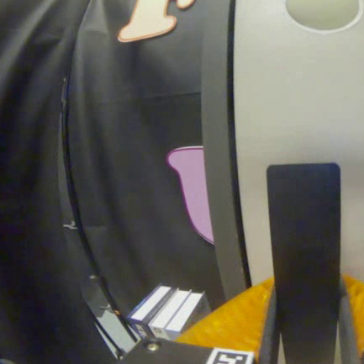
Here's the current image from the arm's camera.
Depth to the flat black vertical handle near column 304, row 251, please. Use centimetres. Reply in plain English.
I'd say 10.2 cm.
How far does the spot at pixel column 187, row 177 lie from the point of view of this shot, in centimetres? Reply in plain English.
Depth: 66.2 cm.
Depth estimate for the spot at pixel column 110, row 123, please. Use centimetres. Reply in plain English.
Its depth is about 74.0 cm.
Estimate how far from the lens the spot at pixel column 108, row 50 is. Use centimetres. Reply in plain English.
That's 72.3 cm.
